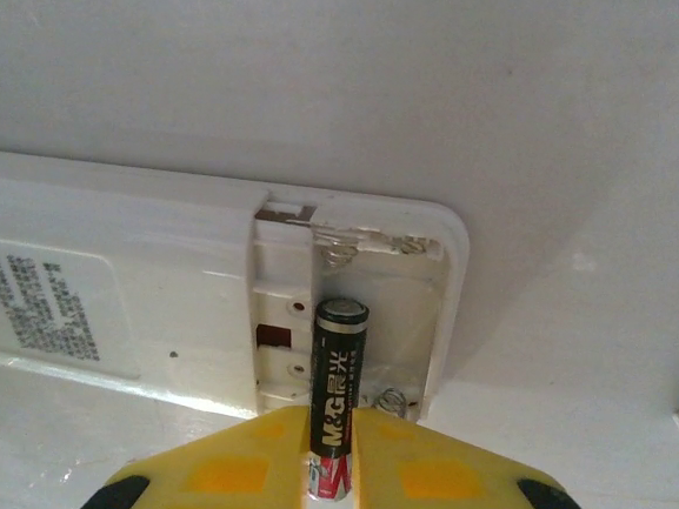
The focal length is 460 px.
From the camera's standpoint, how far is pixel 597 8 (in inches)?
2.55

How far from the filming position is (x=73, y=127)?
9.1cm

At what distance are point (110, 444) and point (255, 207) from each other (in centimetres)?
11.5

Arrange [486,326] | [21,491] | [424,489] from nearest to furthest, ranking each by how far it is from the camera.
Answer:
[424,489], [486,326], [21,491]

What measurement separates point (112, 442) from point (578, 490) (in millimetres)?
134

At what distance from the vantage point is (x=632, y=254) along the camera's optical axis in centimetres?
8.0

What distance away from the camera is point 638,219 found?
0.252ft

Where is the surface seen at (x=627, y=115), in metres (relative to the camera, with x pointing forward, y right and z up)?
(0.070, 0.043, 0.021)

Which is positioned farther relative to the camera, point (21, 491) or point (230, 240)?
point (21, 491)

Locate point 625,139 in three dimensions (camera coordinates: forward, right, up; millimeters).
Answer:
(72, 44, 18)

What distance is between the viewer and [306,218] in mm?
78

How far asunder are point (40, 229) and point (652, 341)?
11.5 cm

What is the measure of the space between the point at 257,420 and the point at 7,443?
5.33 inches

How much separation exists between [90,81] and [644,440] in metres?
0.13

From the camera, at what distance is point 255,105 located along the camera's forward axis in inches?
3.20

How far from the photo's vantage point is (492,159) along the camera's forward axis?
3.04 inches

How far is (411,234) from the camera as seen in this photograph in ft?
0.25

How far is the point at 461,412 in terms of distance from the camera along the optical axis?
0.10 meters

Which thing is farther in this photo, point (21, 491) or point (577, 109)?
point (21, 491)

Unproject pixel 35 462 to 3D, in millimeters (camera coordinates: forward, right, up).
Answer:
(161, -110, -75)

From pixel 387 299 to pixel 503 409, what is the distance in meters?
0.04

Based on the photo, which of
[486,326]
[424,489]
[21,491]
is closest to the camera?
[424,489]
